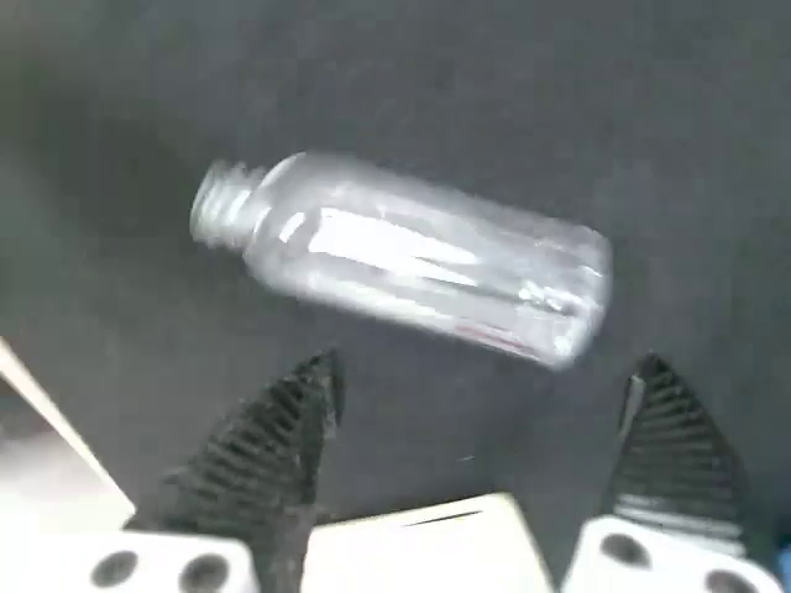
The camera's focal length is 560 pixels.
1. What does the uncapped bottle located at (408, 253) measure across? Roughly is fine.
50 mm
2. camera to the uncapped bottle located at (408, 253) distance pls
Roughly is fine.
184 mm
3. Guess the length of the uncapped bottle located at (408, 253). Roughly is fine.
139 mm
